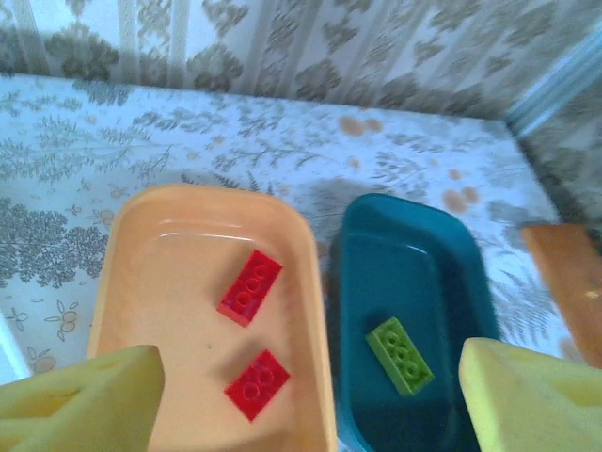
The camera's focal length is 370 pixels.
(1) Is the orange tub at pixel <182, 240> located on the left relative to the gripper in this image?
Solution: Yes.
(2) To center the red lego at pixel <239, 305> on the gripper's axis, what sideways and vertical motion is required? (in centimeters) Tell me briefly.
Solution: Shift 5.8 centimeters to the left and 12.5 centimeters down.
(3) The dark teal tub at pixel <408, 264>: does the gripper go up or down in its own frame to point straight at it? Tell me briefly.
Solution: You'd move down.
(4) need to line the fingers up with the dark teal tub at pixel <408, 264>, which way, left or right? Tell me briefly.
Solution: Easy: right.
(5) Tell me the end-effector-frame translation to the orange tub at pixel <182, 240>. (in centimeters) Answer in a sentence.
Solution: The gripper should go 11.7 centimeters to the left, 9.1 centimeters down and 23.6 centimeters forward.
